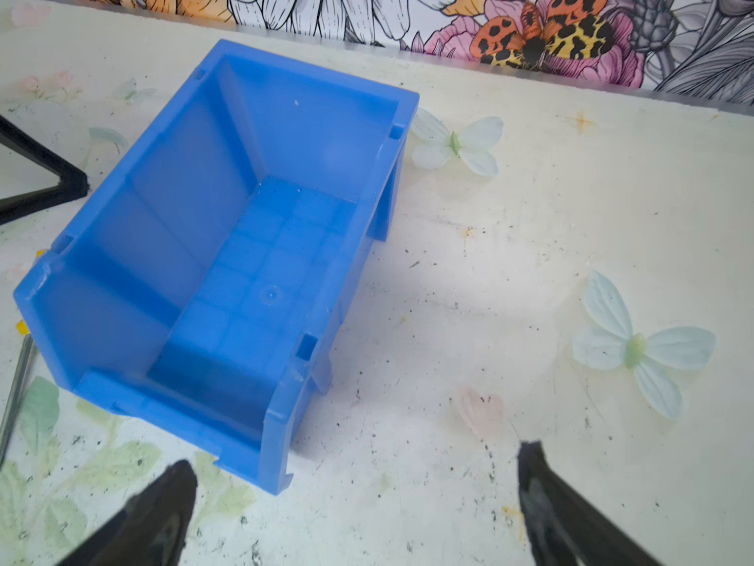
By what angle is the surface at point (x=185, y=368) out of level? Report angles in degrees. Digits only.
2
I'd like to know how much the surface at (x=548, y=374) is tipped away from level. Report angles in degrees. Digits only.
0
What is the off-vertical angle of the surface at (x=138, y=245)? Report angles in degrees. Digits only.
2
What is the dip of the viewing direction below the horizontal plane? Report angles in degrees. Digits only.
66
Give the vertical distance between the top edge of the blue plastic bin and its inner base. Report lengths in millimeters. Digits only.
112
